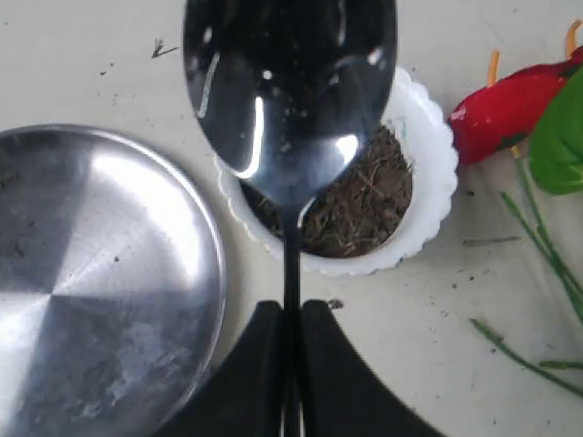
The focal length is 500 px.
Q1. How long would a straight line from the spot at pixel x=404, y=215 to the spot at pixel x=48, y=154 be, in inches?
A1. 8.7 in.

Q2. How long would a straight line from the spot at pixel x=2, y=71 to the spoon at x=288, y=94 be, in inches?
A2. 12.3 in.

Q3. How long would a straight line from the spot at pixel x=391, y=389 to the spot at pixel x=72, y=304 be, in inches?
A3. 7.8 in.

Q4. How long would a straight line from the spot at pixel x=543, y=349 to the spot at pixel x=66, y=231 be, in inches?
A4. 12.2 in.

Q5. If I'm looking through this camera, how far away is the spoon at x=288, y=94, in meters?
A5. 0.100 m.

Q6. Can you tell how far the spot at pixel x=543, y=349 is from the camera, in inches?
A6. 13.2 in.

